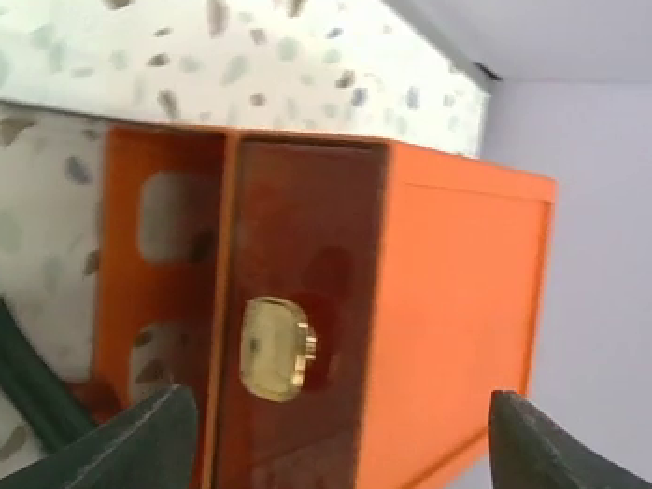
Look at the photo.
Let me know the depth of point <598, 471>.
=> The depth is 94 mm.
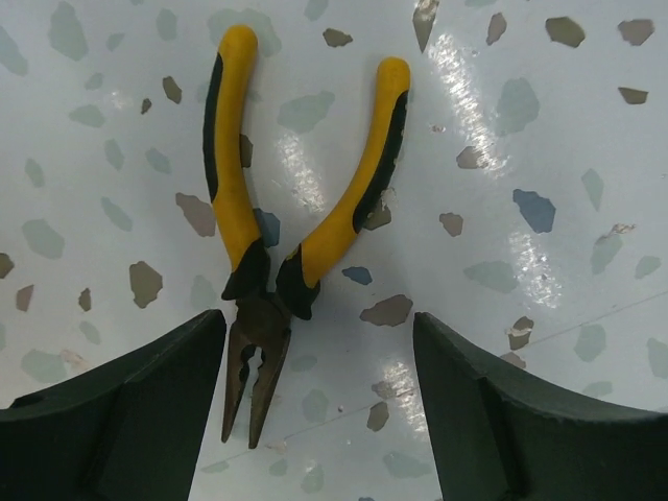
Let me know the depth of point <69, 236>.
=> The depth is 168 mm.
